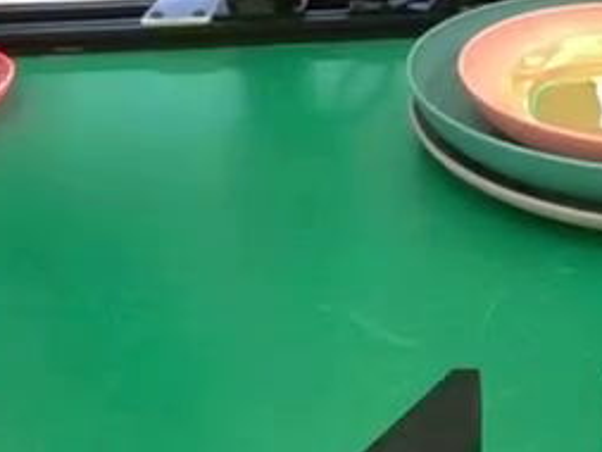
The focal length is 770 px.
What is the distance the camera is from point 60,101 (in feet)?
1.729

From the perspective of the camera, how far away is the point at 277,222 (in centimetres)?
37.7

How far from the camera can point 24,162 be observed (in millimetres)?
460

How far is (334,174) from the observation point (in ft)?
1.341

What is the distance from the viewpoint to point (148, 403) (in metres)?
0.286

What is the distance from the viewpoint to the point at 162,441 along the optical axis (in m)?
0.271

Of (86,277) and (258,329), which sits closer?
(258,329)

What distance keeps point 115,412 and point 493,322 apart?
0.141m

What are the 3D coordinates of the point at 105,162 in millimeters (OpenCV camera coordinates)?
(-101, -33, 450)

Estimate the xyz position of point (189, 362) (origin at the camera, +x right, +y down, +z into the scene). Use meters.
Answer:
(-0.040, 0.051, 0.302)

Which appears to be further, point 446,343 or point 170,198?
point 170,198

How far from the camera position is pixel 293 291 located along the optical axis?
1.082ft

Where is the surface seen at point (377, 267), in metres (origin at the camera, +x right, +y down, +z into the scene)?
(0.034, 0.018, 0.336)

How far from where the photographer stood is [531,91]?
42.1 cm

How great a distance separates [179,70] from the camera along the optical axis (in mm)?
552

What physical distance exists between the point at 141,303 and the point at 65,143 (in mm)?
171

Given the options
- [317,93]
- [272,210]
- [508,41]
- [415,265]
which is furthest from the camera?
[317,93]

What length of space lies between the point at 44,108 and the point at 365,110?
0.200 metres

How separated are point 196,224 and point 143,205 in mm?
36

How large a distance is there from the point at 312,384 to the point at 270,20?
1.175 ft

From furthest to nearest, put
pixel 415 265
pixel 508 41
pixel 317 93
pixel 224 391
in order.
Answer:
pixel 317 93
pixel 508 41
pixel 415 265
pixel 224 391

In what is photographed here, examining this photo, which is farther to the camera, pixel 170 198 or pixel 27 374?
pixel 170 198

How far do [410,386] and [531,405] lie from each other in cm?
4.4
